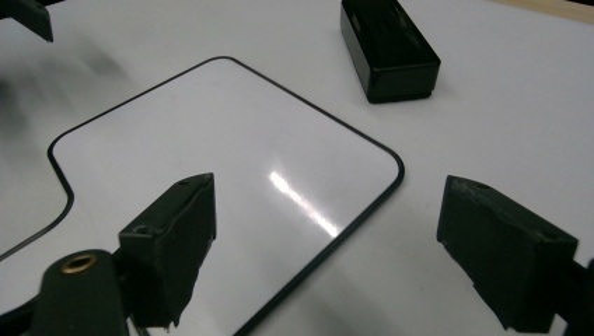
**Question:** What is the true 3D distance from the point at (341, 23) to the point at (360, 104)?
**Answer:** Roughly 11 cm.

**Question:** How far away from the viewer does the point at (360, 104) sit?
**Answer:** Roughly 23 cm.

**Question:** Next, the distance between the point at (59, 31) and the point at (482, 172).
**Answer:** Roughly 46 cm.

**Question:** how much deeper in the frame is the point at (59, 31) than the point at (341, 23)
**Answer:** Roughly 7 cm.

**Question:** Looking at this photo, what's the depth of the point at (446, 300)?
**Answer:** Roughly 14 cm.

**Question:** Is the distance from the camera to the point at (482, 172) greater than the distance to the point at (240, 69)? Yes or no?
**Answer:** No.

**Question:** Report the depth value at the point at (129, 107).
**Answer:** Roughly 25 cm.

